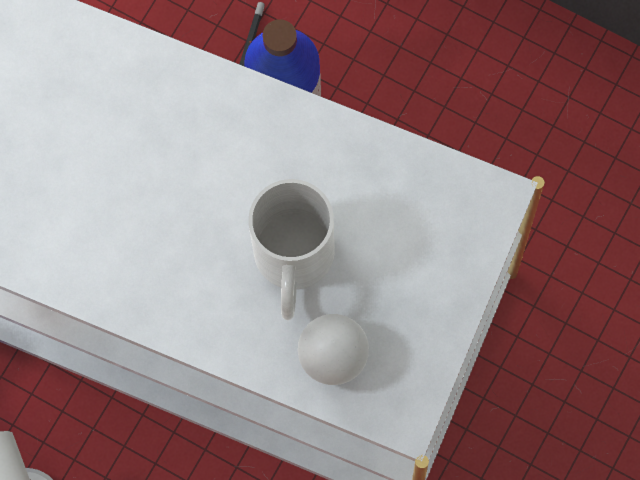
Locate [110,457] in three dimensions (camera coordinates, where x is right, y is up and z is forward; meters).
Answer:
(-0.197, -0.205, 1.917)

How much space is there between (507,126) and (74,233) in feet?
1.692

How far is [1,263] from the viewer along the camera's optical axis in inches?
65.85

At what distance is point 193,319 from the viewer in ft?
5.436

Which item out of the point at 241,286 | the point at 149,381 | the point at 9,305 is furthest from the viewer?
the point at 149,381

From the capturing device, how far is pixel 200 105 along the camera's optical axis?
1708 millimetres

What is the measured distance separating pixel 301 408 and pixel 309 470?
28.0cm

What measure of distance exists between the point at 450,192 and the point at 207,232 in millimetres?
203

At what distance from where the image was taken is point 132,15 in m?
2.041

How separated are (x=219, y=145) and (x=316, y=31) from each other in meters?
0.368

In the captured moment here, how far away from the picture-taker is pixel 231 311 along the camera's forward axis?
65.29 inches

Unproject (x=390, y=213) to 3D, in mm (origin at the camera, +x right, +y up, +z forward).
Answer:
(58, 22, 1679)

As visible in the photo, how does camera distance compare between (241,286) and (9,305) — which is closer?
(241,286)

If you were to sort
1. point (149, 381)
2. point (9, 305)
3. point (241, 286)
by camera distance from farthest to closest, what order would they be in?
point (149, 381) → point (9, 305) → point (241, 286)

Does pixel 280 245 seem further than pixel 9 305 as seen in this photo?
No

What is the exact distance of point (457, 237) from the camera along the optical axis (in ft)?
5.488

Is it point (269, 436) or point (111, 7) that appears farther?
point (111, 7)

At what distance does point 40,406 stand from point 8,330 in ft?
0.259

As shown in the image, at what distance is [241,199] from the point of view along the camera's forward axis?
168.5cm

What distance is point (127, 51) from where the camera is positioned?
172.3cm

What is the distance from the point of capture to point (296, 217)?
1675 millimetres

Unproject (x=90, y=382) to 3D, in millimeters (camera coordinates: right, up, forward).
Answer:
(-218, -136, 1938)

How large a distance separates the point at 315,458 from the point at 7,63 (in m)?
0.474
